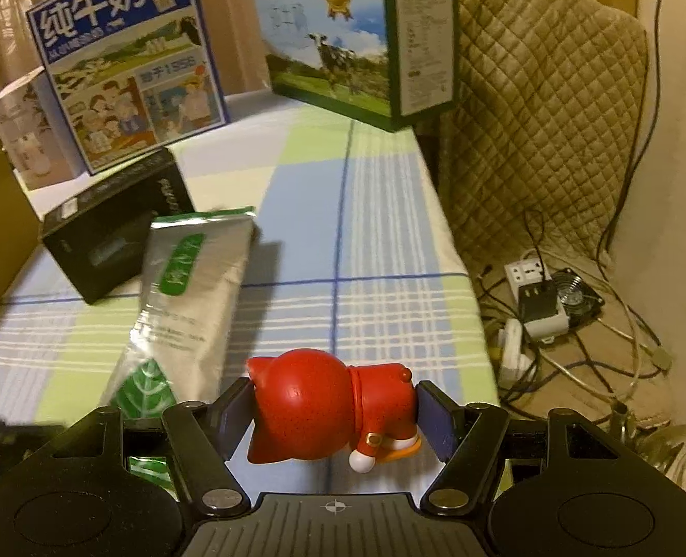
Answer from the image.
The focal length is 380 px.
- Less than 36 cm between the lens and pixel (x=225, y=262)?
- Yes
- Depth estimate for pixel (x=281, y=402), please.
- Approximately 11.8 cm
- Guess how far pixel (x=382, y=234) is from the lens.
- Approximately 30.3 cm
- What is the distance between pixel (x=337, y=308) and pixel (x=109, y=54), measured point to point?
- Approximately 44.3 cm
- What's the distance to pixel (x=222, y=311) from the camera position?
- Approximately 21.4 cm
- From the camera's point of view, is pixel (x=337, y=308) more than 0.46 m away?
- No
